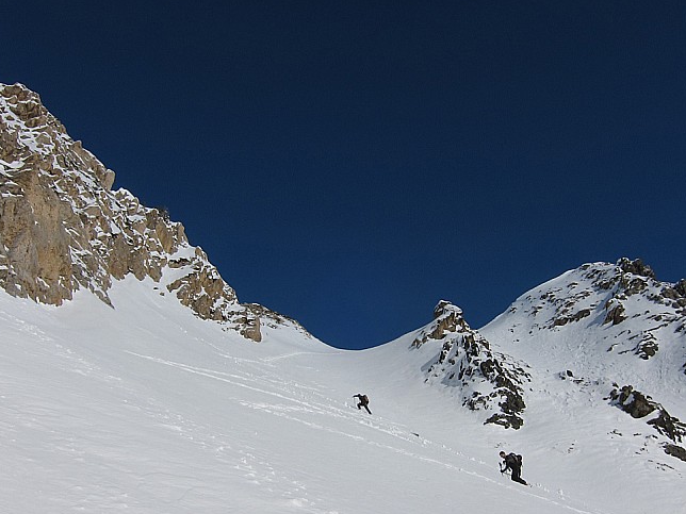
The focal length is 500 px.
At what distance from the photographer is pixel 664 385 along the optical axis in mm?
46141

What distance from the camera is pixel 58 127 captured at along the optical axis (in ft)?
215

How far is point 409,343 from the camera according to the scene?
59.4 m

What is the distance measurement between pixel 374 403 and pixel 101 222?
3750 centimetres

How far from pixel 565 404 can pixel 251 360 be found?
2696 centimetres

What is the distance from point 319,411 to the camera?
24.2 m

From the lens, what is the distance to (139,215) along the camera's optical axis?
2868 inches

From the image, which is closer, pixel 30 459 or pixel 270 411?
pixel 30 459

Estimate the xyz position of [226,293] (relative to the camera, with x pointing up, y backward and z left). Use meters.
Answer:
(-5.58, -76.26, 17.90)

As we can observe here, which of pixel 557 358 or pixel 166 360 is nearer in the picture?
pixel 166 360

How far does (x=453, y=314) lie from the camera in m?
57.2

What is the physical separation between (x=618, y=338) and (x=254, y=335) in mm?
44361

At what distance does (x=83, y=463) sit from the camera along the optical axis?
7370 mm

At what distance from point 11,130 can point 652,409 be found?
60179mm

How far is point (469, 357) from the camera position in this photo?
46520mm

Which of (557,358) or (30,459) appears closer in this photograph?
(30,459)

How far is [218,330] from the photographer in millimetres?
60659

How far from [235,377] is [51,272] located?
1582 centimetres

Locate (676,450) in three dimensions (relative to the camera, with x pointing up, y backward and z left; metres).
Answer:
(-12.54, -32.16, -21.58)

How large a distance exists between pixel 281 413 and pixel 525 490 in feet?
33.8

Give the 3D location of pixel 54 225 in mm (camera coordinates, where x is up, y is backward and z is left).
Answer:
(2390, -37270, 21621)

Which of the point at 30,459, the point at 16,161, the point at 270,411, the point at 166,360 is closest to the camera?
the point at 30,459

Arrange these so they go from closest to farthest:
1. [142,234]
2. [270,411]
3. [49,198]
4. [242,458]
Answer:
[242,458] → [270,411] → [49,198] → [142,234]
